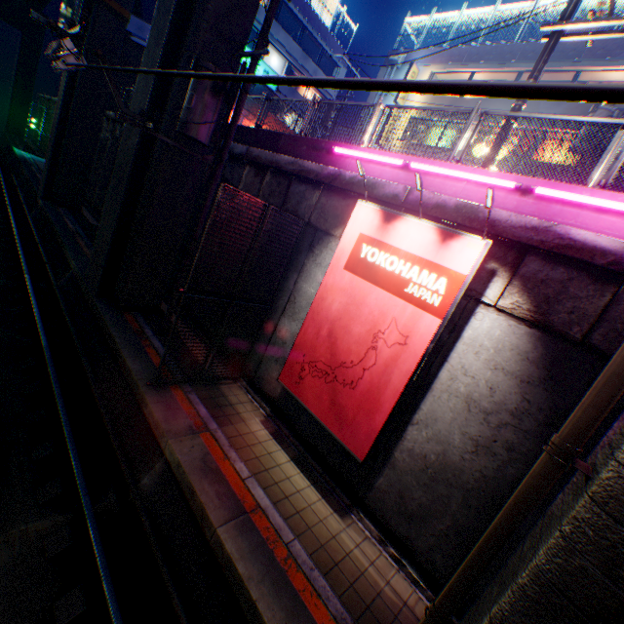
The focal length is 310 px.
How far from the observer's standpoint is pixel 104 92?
17578 mm

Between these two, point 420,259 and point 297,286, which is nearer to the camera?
point 420,259

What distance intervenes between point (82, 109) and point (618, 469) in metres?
24.6

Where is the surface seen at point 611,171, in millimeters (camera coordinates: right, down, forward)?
(4827, -2268, 5023)

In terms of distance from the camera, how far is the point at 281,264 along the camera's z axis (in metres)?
8.62

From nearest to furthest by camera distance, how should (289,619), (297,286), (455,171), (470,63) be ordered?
(289,619) → (455,171) → (297,286) → (470,63)

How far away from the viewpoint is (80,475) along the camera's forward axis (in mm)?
5664

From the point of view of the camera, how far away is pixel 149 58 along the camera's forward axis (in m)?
9.04

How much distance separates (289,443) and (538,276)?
6121 millimetres

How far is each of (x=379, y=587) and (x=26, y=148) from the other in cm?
5055

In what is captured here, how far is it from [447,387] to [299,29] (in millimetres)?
34795

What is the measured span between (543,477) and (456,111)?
7.01 metres

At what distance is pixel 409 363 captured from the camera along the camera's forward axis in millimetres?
5340

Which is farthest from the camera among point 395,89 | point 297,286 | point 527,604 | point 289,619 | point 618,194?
point 297,286

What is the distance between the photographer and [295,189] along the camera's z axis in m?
8.47

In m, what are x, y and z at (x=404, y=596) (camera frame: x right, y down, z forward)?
(1.53, 4.71, 5.18)

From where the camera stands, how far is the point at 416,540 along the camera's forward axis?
5.62 m

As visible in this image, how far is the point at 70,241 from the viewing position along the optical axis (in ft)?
45.9

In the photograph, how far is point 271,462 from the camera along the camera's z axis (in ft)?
22.0

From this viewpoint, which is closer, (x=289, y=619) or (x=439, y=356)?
(x=289, y=619)

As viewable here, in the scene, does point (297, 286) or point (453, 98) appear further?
point (453, 98)

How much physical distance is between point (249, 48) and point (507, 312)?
30.4 m

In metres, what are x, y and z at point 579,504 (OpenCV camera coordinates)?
(2.34, 1.68, 2.72)
